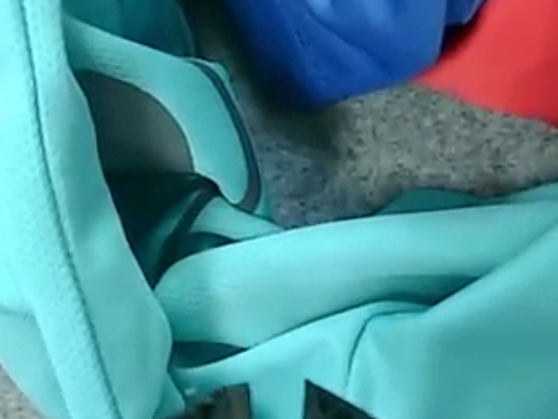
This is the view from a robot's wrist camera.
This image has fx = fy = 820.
the depth at the surface at column 485, row 226? Tell me briefly.

Around 160 millimetres.

Say how far the surface at column 440, row 113 is from the surface at column 296, row 277. Tell me briefly.

I get 59 millimetres.

Determine whether the surface at column 141, row 186 is located at a distance greater than 400 millimetres from the camera. Return a boolean.

false

Give the depth of the surface at column 440, row 113 relative to the camera. Tell me briefly.

Its depth is about 192 millimetres.

